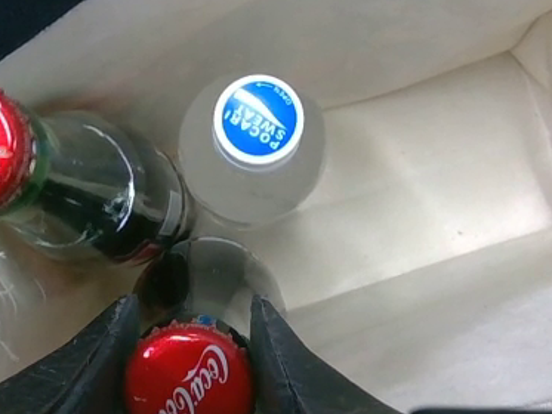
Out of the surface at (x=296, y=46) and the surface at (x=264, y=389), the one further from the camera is the surface at (x=296, y=46).
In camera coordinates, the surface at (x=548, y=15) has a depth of 13.9 inches.
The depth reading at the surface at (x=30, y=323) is 7.3 inches.
